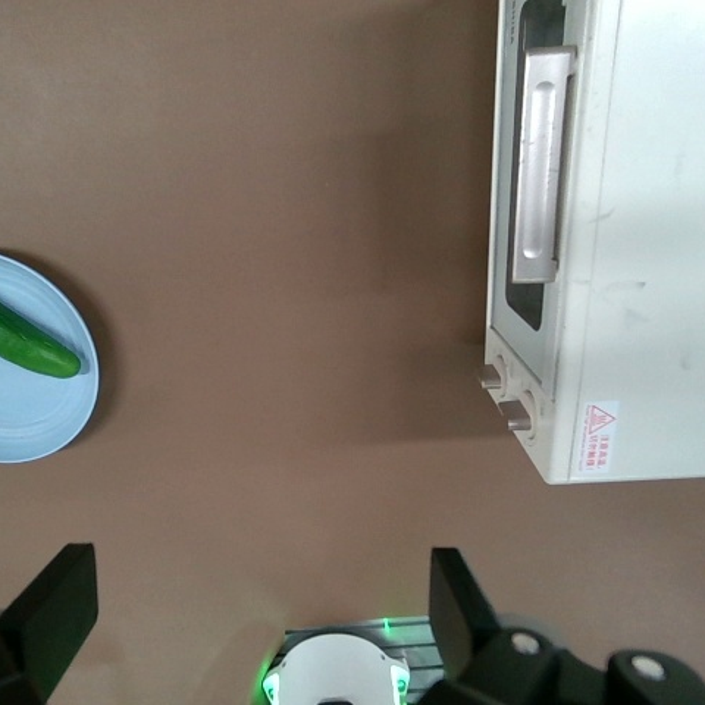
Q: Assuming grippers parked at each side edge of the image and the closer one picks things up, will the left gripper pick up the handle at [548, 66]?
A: No
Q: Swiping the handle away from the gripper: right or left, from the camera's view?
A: Right
